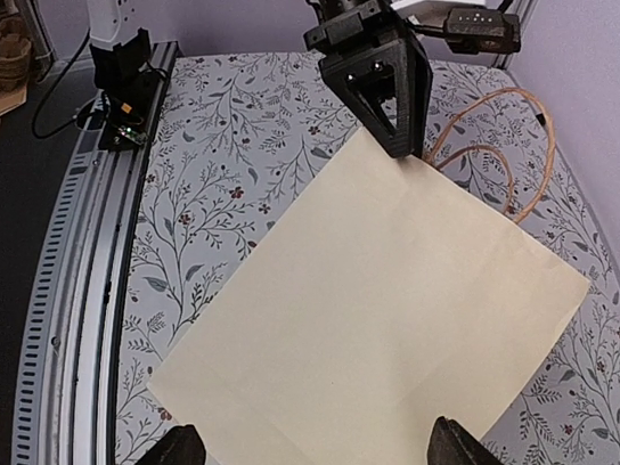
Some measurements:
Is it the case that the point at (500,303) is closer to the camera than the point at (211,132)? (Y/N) Y
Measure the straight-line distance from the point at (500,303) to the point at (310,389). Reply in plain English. Roughly 0.142 meters.
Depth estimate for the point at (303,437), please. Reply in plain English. Roughly 0.245 meters from the viewpoint.
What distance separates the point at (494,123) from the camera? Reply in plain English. Approximately 0.635 meters.
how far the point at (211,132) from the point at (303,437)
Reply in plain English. 0.458 meters or so.
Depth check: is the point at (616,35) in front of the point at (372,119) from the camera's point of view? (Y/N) N
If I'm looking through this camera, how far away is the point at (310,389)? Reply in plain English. 0.253 meters or so.
